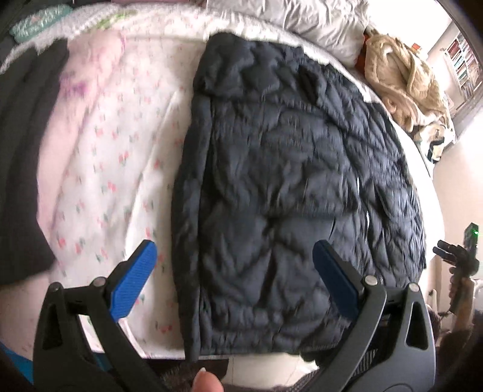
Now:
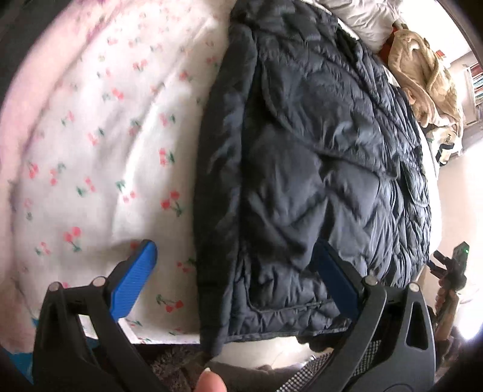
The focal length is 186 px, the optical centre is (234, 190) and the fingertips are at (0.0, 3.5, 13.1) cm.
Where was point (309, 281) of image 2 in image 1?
[263, 310]
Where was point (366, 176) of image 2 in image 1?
[316, 222]
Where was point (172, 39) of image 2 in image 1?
[145, 126]
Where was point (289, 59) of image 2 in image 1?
[243, 125]
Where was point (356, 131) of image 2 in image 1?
[305, 183]
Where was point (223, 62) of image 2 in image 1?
[184, 147]
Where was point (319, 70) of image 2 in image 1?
[275, 125]
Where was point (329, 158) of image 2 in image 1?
[273, 218]
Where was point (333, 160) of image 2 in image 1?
[277, 219]
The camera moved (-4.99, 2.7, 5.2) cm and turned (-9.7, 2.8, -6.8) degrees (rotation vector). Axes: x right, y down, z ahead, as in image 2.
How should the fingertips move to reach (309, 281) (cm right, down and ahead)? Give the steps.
Same point in image 1: (263, 310)
Lens distortion: too large to triangulate
Estimated depth ~ 11.4 cm
Right of the camera ~ 5.4 cm
Down from the camera ~ 6.6 cm
From the fingertips = (right, down, depth) - fingertips = (5.4, 6.6, 11.4) - (0.0, 3.5, 13.1) = (5.4, 3.1, -1.7) cm
Between the fingers? no
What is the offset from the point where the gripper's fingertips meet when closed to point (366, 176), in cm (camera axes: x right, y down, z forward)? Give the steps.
Same point in image 1: (316, 222)
Lens distortion: too large to triangulate
Estimated depth ~ 14.5 cm
Right of the camera ~ 12.7 cm
Down from the camera ~ -1.3 cm
From the fingertips = (right, down, depth) - fingertips = (12.7, -1.3, 14.5) - (0.0, 3.5, 13.1) = (12.7, -4.8, 1.4) cm
Between the fingers? no
